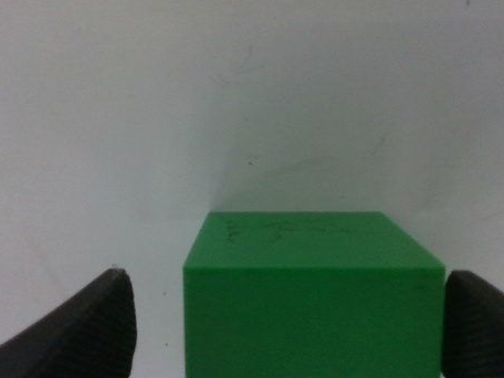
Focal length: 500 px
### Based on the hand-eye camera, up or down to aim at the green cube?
up

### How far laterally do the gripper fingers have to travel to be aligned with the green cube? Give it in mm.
right 5 millimeters

